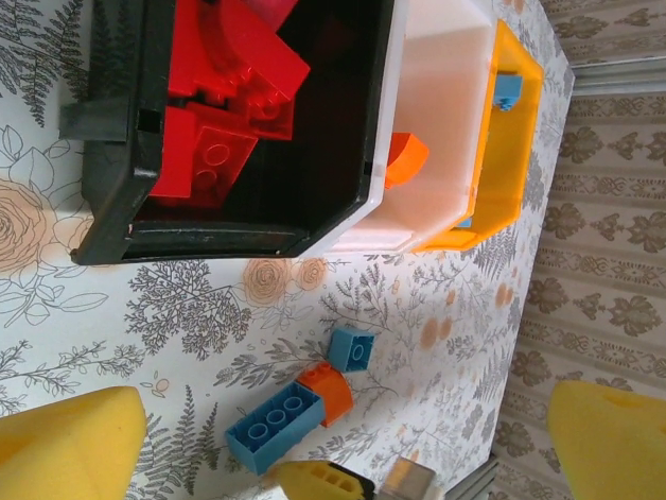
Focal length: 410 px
(1) need distance the small blue lego @ column 352, row 349 to point column 115, row 345
Report lengths in mm. Format: JSON
Solution: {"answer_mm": 178}
(2) How much distance separates the camera from the small blue lego @ column 352, row 349? Report lengths in mm. Format: JSON
Solution: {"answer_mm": 331}
(3) I'm checking: the orange lego @ column 332, row 391 further than 700 mm from the camera? Format: JSON
Solution: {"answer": false}
(4) In three-dimensional space, how far apart are point column 83, row 203 and the yellow-orange bin @ column 504, row 165? Report lengths in mm. Format: JSON
Solution: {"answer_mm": 347}
(5) Are the camera and the long blue lego @ column 274, row 426 less than 200 mm apart? Format: JSON
Solution: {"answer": false}
(6) Tell me the distance between the camera and the black bin @ column 117, row 197. Report lengths in mm. Format: JSON
Solution: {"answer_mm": 134}
(7) Which one is closer to the lens, the white bin @ column 440, row 123 or the yellow-orange bin @ column 504, row 165, in this image? Format: JSON
Solution: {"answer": "white bin"}
